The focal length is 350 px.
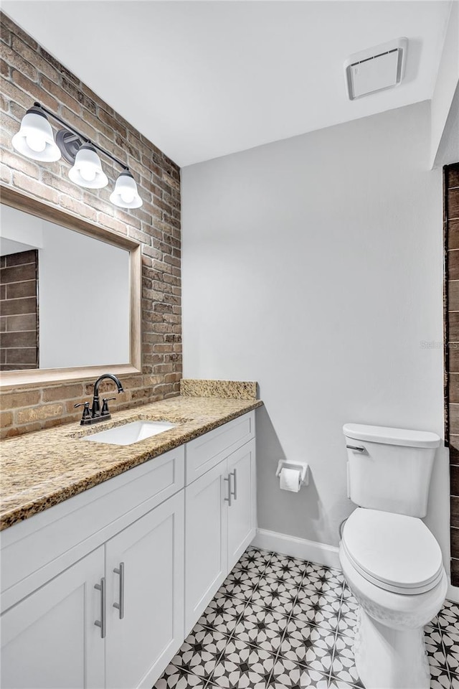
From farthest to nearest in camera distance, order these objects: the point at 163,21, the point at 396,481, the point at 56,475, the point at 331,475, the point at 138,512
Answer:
the point at 331,475, the point at 396,481, the point at 163,21, the point at 138,512, the point at 56,475

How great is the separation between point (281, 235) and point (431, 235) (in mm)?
803

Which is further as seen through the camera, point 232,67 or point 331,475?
point 331,475

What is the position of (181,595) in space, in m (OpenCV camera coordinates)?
(-0.18, 0.96, 1.36)

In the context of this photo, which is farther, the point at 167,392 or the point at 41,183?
the point at 167,392

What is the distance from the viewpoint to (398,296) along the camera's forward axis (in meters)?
1.86

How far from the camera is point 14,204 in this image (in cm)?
140

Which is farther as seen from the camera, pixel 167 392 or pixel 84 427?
pixel 167 392

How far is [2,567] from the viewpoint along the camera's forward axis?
74 cm

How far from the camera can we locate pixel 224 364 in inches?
91.7

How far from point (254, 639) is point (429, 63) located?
2.64 metres

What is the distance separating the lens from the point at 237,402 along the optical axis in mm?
2158

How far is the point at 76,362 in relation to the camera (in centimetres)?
168

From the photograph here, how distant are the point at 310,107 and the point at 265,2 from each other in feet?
2.08

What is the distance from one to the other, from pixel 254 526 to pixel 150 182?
222 centimetres

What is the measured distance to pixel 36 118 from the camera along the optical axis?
4.29ft

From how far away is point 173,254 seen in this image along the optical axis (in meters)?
2.42

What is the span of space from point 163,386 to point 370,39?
6.61 ft

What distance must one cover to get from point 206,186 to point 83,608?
2.32 metres

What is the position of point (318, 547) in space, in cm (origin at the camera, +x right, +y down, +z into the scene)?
(51, 118, 205)

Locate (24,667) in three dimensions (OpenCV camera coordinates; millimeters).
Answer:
(-462, 727, 794)

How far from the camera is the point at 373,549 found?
1.37 m

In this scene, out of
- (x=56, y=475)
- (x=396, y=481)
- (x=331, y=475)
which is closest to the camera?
(x=56, y=475)
